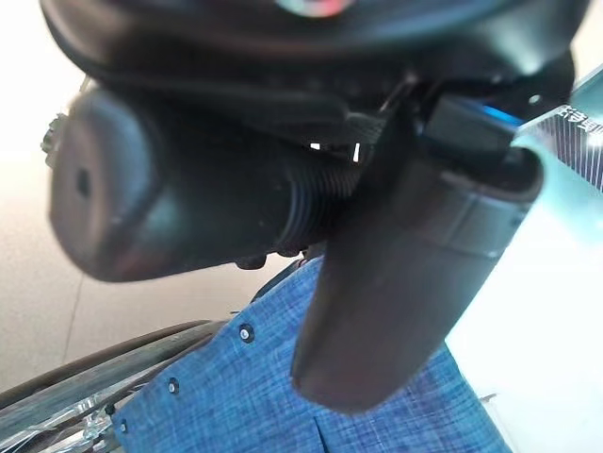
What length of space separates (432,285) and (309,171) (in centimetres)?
3.8

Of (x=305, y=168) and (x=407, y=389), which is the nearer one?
(x=305, y=168)

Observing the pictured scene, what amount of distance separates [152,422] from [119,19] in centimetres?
29.9

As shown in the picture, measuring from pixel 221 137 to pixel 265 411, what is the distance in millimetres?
210

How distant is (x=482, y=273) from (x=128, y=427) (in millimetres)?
325

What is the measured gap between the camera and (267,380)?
204 mm

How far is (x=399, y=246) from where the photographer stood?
0.06 meters

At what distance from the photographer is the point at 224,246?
0.170ft

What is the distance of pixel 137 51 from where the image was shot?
0.147 ft

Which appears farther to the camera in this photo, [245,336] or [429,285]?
[245,336]

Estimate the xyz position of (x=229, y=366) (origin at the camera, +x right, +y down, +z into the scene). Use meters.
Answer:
(-0.065, 0.098, 0.217)

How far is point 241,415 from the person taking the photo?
21.1 cm

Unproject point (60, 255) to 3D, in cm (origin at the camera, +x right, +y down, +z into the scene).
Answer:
(-59.3, 4.1, 66.2)

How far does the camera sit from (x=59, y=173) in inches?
1.64

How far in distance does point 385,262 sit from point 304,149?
0.03 m

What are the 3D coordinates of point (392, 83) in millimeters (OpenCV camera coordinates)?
(15, -31, 56)

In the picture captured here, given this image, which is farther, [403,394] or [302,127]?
[403,394]

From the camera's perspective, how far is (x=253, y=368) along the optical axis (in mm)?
209

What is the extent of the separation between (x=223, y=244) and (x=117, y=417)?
31.2 cm

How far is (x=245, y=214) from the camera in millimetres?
51

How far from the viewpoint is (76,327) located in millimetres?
603
